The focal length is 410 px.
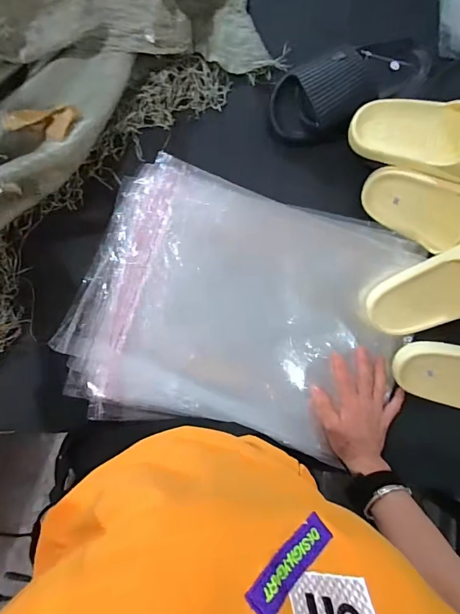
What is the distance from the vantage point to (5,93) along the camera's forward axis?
0.493 meters

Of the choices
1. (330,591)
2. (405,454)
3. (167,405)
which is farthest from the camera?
(405,454)

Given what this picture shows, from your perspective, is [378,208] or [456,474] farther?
[456,474]

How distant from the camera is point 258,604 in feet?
0.585

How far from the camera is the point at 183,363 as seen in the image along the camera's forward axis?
506 millimetres

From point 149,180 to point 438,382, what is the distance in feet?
1.523

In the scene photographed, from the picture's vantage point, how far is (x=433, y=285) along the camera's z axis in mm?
536

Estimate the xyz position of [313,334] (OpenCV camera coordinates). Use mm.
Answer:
(113, 37, 550)

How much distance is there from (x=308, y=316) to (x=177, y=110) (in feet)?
1.136

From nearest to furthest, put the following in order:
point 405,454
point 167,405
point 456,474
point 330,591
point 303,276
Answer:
point 330,591 < point 167,405 < point 303,276 < point 456,474 < point 405,454

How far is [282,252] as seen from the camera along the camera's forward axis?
54.0cm

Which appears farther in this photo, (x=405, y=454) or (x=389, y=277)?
(x=405, y=454)

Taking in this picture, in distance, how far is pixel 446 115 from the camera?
52.9 centimetres

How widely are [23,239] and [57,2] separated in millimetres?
290

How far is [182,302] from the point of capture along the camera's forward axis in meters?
0.520

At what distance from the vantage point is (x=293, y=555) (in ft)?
0.672

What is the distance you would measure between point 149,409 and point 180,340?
0.302ft

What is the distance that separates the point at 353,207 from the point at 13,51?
0.485 meters

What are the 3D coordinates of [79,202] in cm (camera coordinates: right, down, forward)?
(-20.2, -14.0, 54.6)

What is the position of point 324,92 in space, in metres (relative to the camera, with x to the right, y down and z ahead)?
(0.134, -0.303, 0.575)

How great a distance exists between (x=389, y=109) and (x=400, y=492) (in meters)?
0.488

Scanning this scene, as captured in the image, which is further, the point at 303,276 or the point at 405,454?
the point at 405,454

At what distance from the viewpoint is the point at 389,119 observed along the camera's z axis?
0.552m
